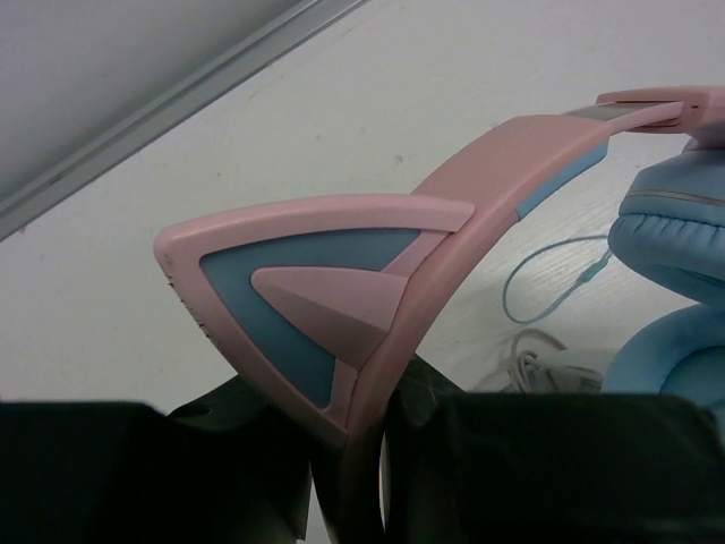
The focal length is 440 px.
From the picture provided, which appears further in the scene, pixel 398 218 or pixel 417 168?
pixel 417 168

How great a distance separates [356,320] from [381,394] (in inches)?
0.59

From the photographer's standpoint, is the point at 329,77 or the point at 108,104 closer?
the point at 329,77

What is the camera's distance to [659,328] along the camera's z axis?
0.584 feet

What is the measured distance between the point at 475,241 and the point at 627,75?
405 millimetres

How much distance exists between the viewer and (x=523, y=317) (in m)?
0.370

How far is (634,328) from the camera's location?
354 millimetres

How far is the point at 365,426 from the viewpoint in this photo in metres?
0.081

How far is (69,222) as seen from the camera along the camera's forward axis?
462 millimetres

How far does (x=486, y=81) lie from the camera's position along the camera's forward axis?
402 millimetres

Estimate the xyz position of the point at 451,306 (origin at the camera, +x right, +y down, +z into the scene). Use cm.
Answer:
(7.4, 2.4, 38.2)

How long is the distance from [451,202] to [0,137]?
55.7 cm

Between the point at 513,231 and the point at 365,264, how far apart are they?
33.3cm

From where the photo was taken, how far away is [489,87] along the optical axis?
40.1 cm

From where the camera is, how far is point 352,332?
7.7cm

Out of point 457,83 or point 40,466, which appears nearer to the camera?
point 40,466

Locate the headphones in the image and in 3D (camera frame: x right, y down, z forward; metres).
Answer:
[341, 285], at (-0.004, 0.001, 0.074)

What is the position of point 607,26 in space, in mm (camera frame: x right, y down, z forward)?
(215, -224, 389)
